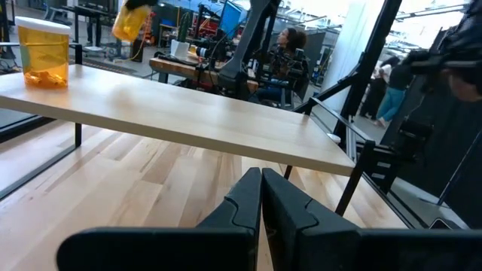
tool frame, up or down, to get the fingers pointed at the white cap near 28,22 up
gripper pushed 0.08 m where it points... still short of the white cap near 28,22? yes
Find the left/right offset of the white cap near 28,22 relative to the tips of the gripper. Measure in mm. left: 223 mm
